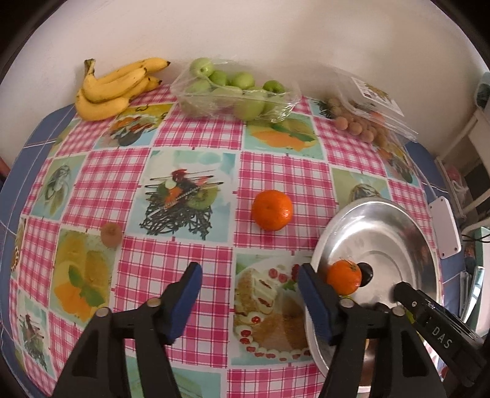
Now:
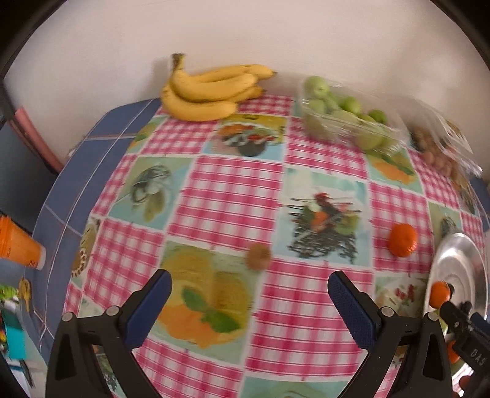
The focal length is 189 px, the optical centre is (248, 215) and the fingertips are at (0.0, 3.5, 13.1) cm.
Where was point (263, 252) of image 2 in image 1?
[109, 230]
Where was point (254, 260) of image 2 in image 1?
[104, 238]
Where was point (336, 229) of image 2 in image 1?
[189, 203]
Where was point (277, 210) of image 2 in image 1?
[136, 191]
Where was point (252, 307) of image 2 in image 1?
[111, 283]
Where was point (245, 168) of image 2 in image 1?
[119, 157]
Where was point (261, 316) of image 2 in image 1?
[117, 291]
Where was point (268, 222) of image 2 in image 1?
[127, 203]
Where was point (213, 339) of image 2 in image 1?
[88, 313]
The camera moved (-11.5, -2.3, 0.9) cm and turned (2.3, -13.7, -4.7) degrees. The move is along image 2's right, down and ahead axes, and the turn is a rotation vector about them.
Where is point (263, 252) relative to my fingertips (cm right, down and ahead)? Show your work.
Match in image 1: (109, 230)
Lens distortion: too large to triangulate
Depth ≈ 17.2 cm
Right of the camera = (x − centre x) × depth ÷ focal length = (263 − 248) × 17.2 ÷ 189 = 1.4 cm
Down from the camera = (y − centre y) × depth ÷ focal length = (252 − 215) × 17.2 ÷ 189 = 3.4 cm
Offset = (right, down, depth) − fingertips = (1.4, 3.4, 17.2) − (0.0, 3.5, 13.1) = (1.4, -0.1, 4.1) cm
Would closing now pinch that exact spot? no
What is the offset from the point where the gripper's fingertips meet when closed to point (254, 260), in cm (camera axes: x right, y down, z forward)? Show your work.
Match in image 1: (104, 238)
Lens distortion: too large to triangulate
Depth ≈ 17.1 cm
Right of the camera = (x − centre x) × depth ÷ focal length = (254 − 248) × 17.1 ÷ 189 = 0.5 cm
Down from the camera = (y − centre y) × depth ÷ focal length = (260 − 215) × 17.1 ÷ 189 = 4.1 cm
Offset = (right, down, depth) − fingertips = (0.5, 4.1, 17.1) − (0.0, 3.5, 13.1) = (0.5, 0.6, 4.0) cm
Would closing now pinch that exact spot? no
